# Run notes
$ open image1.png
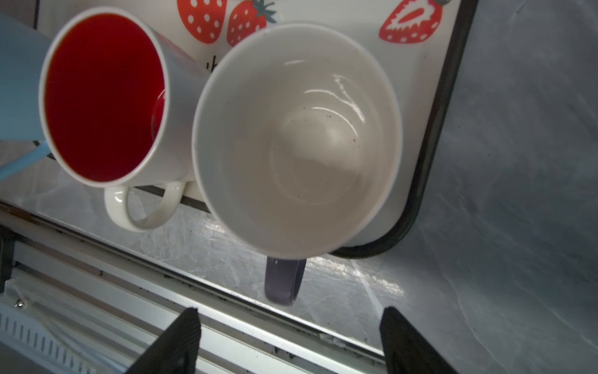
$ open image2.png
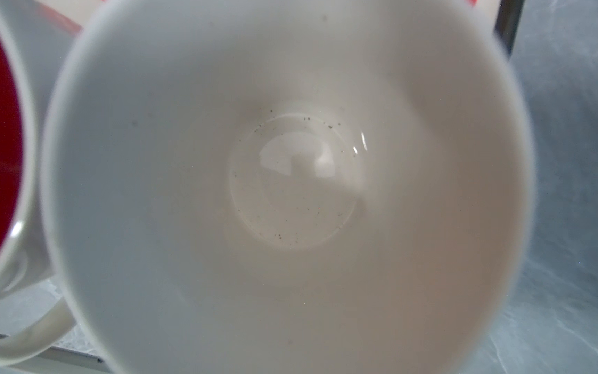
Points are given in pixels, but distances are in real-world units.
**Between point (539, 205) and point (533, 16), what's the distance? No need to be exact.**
92mm.

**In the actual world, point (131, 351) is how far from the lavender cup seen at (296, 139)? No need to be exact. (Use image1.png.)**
253mm.

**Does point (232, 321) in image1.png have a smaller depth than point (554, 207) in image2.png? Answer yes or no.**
No.

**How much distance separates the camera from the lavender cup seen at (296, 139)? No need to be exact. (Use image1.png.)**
180mm.

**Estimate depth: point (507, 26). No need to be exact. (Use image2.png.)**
107mm.

